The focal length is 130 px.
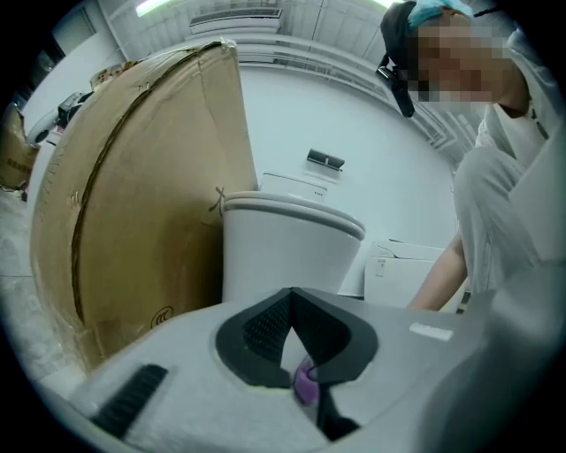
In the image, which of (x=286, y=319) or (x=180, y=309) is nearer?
(x=286, y=319)

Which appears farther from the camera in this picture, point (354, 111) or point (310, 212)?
point (354, 111)

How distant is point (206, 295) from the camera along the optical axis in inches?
12.07

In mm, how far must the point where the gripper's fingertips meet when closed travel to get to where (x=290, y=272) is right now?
108

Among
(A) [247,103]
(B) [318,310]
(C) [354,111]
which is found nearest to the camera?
(B) [318,310]

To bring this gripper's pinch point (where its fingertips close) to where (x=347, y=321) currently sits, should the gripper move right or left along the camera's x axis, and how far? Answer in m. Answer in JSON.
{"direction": "right", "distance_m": 0.024}

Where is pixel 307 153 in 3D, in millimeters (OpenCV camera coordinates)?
(163, -571, 1026)

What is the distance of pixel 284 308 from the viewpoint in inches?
3.66

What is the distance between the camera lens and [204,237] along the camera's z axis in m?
0.27

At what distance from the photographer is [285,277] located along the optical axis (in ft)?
0.70

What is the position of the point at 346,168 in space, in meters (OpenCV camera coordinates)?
(0.508, -0.467, 1.057)

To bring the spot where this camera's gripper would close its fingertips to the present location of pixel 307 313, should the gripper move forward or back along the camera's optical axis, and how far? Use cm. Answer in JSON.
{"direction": "back", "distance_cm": 2.6}

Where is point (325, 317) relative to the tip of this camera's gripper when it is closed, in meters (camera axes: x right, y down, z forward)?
(0.015, 0.004, -0.041)

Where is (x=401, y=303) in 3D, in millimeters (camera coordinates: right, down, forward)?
(584, 413, 494)

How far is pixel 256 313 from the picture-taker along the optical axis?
69mm

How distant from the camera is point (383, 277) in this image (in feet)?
2.10

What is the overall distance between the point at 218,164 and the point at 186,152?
11.2 cm

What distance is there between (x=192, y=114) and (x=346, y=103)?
1929mm

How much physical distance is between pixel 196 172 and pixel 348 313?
27.1cm

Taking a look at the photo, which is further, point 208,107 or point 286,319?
point 208,107

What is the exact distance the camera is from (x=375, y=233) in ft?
3.29

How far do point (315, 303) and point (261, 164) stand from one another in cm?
103.1

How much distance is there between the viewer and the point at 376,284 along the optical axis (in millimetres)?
671

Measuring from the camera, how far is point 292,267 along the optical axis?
0.21 meters

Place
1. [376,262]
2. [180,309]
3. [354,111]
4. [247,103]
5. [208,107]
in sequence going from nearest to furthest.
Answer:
1. [208,107]
2. [180,309]
3. [376,262]
4. [247,103]
5. [354,111]

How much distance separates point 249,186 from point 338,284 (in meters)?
0.51

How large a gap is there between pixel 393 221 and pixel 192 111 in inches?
57.51
